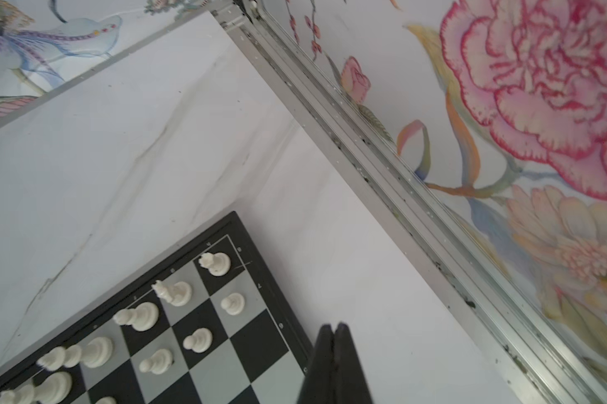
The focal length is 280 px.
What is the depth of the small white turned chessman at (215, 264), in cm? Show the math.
True size ≈ 2.7 cm
Edge pixels: (199, 263), (230, 265)
Size in pixels = √((230 - 199)² + (265 - 263)²) = 31 px
Distance = focal length × true size / size in pixels = 280 × 2.7 / 31 = 24.4 cm
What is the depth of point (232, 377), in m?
0.214
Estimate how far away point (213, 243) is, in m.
0.255
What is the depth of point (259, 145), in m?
0.313
